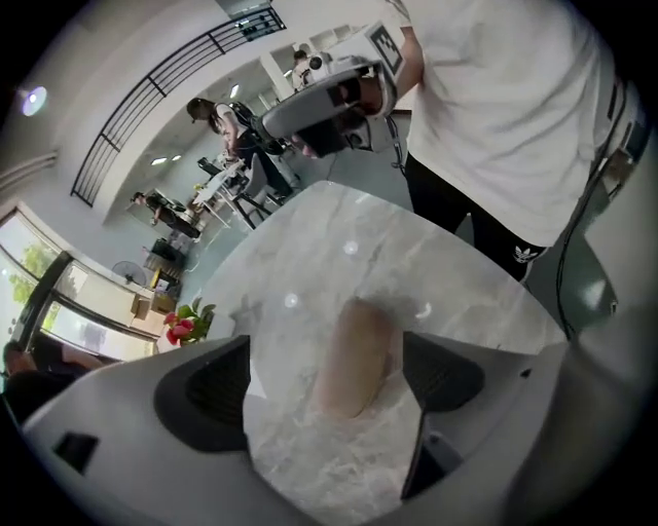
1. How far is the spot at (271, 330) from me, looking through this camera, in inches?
The depth of the spot at (271, 330) is 10.9 in.
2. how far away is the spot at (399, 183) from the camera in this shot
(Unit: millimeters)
The camera sees the spot at (399, 183) at a depth of 1509 mm.
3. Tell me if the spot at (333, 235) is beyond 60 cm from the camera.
No
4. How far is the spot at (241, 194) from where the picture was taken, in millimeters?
The distance from the camera to the spot at (241, 194) is 1135 mm.
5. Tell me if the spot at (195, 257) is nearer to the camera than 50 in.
No
